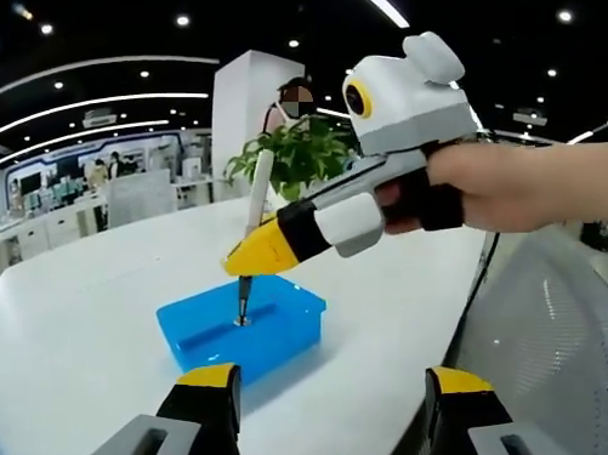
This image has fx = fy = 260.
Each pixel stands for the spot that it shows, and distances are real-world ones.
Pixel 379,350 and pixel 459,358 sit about 0.098 metres from each other.
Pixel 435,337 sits 0.268 metres from the camera.
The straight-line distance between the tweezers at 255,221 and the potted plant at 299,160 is 0.615 metres.
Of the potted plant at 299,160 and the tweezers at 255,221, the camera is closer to the tweezers.
